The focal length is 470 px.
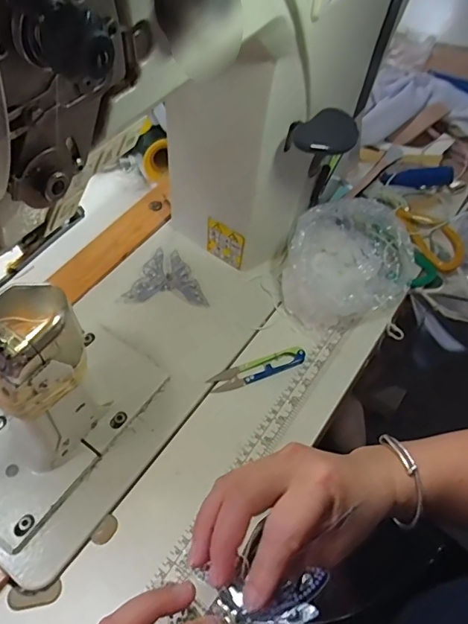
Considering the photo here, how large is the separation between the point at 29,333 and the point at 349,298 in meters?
0.305

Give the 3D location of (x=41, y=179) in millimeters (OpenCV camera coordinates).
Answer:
(-79, -54, 193)

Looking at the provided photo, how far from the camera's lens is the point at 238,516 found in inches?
10.30

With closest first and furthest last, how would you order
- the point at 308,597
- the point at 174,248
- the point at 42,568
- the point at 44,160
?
the point at 44,160, the point at 308,597, the point at 42,568, the point at 174,248

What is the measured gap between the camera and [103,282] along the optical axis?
52.3 centimetres

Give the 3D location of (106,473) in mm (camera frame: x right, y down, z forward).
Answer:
(-115, 146, 427)

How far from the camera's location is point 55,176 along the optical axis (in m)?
0.197

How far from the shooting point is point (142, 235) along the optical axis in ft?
1.897

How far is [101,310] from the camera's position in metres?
0.507

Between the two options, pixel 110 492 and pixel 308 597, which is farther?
pixel 110 492

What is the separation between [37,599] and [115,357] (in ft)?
0.700

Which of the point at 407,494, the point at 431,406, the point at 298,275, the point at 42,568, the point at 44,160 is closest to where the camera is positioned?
the point at 44,160

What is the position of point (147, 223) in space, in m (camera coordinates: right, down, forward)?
(-0.107, -0.109, 0.587)

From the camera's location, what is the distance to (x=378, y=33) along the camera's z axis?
437mm

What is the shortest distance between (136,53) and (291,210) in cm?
32.7

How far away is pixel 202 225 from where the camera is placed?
0.543 meters

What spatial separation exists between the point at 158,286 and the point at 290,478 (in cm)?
31.5

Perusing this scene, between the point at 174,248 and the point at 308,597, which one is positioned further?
the point at 174,248

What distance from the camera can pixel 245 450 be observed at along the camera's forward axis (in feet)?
1.453

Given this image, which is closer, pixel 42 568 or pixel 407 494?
pixel 407 494

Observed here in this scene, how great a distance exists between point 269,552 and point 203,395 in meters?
0.236

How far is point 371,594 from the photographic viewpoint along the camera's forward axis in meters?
0.333

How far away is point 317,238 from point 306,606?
13.63 inches
